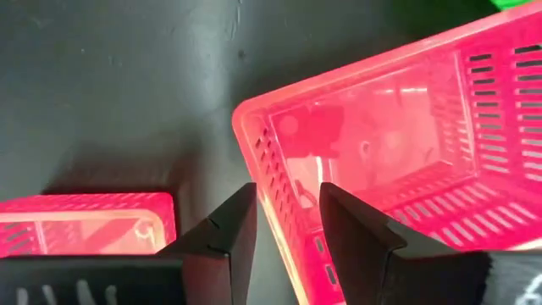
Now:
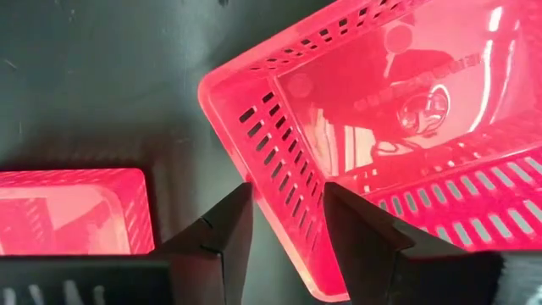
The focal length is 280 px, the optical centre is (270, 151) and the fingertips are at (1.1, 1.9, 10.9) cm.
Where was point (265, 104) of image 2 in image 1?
[265, 137]
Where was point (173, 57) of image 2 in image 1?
[198, 99]
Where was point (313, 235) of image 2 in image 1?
[306, 244]
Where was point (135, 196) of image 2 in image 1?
[167, 218]
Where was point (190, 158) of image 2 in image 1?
[210, 183]
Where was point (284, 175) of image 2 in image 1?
[280, 201]
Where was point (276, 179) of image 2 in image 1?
[277, 202]
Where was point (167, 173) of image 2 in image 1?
[190, 197]
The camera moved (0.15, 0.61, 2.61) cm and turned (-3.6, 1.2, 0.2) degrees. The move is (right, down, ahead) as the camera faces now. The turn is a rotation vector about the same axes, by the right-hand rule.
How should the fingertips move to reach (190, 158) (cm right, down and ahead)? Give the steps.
In image 1: (210, 183)
Lens distortion: small
With the camera's turn undone = (210, 183) rotated by (3.6, -1.2, -0.2) degrees = (204, 166)
Shift in x = 204 - 190 = 14 px
Pixels from centre = 204 - 270 = -66 px
Depth = (focal length * move right - pixels from centre * move ahead) / shift = (280 * 0.15 - (-66) * 2.61) / 14 = (42 - (-172.26)) / 14 = 214.26 / 14 = 15.3 cm
Right of the camera = (x - centre x) * depth / focal length = (190 - 270) * 15.3 / 280 = -4.4 cm
Down from the camera = (y - centre y) * depth / focal length = (158 - 151) * 15.3 / 280 = 0.4 cm
Offset = (right, down, depth) - fingertips = (-4.4, 0.4, 15.3) - (1.1, 1.9, 10.9) = (-5.5, -1.5, 4.4) cm
Is that point where the fingertips would close? no
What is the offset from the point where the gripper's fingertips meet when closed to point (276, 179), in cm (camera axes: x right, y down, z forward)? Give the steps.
In image 1: (277, 202)
Lens distortion: small
With the camera's turn undone = (277, 202) rotated by (3.6, -1.2, -0.2) degrees = (271, 184)
Shift in x = 271 - 276 = -5 px, too small to triangulate
Estimated depth ~ 12.3 cm
Right of the camera = (x - centre x) * depth / focal length = (276 - 270) * 12.3 / 280 = 0.3 cm
Down from the camera = (y - centre y) * depth / focal length = (179 - 151) * 12.3 / 280 = 1.2 cm
Offset = (right, down, depth) - fingertips = (0.3, 1.2, 12.3) - (1.1, 1.9, 10.9) = (-0.8, -0.7, 1.4) cm
Is that point where the fingertips would close? no
